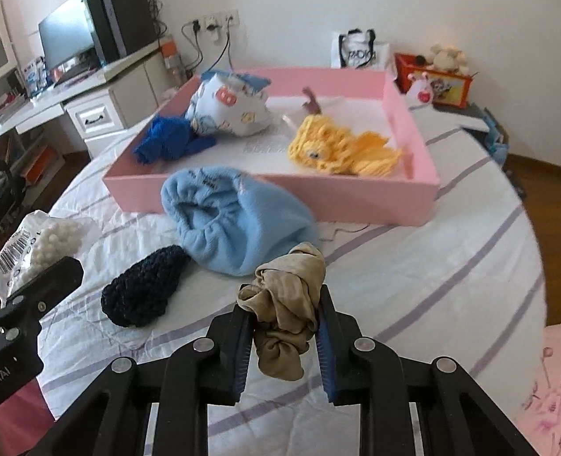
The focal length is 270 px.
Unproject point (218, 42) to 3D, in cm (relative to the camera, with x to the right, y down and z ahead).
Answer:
(-31.9, -95.3, 114.3)

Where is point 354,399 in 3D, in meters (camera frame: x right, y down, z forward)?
(0.021, 0.048, 0.063)

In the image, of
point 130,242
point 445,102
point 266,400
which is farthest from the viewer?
point 445,102

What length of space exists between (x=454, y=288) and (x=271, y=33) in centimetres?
136.4

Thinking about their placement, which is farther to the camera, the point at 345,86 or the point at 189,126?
the point at 345,86

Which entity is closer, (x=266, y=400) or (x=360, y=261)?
(x=266, y=400)

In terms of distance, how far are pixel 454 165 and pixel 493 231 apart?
9.3 centimetres

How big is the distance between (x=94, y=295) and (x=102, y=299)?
1.62 inches

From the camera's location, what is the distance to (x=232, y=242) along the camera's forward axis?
0.634ft

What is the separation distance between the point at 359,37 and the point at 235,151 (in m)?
1.043

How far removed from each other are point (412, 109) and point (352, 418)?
0.381 metres

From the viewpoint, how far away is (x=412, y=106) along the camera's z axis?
1.115 ft

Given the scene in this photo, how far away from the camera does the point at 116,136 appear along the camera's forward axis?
100.5 centimetres

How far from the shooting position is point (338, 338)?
80 mm

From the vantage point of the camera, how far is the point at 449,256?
0.185 metres

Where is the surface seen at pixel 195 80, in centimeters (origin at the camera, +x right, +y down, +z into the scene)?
(-13.3, -22.8, 36.4)

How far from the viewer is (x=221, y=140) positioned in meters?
0.315

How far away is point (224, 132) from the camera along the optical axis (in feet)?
1.068

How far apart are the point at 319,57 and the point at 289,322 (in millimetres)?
1391

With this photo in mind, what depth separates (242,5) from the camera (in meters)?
0.975

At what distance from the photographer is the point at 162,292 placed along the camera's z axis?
0.180 meters

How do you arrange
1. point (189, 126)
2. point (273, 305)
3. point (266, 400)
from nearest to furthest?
point (273, 305) → point (266, 400) → point (189, 126)

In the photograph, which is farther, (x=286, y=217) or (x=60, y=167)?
(x=60, y=167)
